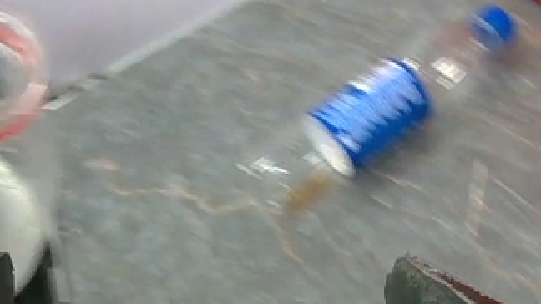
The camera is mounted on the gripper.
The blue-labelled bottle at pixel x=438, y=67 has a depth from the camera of 0.508 metres.
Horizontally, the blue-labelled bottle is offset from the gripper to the right.
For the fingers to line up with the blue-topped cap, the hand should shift 0.224 metres to the right.
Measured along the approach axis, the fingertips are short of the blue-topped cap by 0.326 metres.
